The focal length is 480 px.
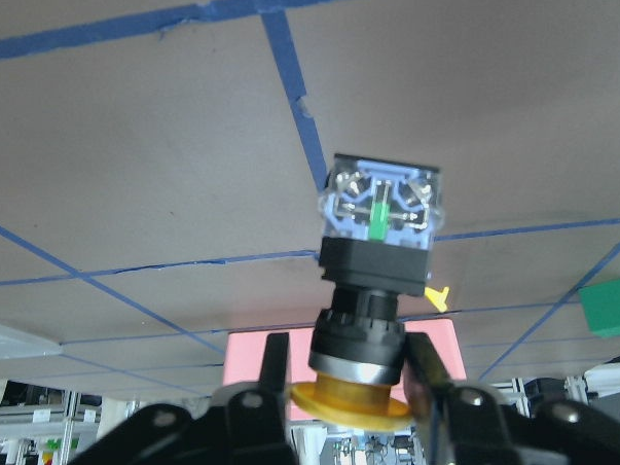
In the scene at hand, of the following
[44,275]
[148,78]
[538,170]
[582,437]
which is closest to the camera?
[582,437]

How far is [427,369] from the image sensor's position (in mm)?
122

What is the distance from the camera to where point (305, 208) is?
1.081 feet

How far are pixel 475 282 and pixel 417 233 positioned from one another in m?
0.38

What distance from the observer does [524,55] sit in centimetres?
20.8

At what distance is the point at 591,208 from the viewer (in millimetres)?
343

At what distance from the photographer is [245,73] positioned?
214 mm

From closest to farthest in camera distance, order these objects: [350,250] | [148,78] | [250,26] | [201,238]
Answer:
[350,250] < [250,26] < [148,78] < [201,238]

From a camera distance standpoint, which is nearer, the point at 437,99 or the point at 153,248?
the point at 437,99

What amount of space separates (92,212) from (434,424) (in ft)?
0.94

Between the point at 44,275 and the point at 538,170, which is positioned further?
the point at 44,275

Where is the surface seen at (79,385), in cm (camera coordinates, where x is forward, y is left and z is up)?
(102.8, 49.3, -32.7)

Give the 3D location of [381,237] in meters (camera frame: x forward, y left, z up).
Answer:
(0.140, -0.021, -0.001)

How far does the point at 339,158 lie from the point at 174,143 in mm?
142

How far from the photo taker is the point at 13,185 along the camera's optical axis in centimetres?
29.1

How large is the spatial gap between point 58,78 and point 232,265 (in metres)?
0.24

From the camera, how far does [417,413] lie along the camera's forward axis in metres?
0.12

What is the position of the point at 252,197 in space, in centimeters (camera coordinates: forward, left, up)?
(31.4, 3.8, 2.3)

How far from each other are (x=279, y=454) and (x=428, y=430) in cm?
4.9

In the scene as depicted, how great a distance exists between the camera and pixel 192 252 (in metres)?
0.39

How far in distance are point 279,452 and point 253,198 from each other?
244mm

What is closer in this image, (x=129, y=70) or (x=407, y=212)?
(x=407, y=212)

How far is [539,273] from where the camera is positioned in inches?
18.39
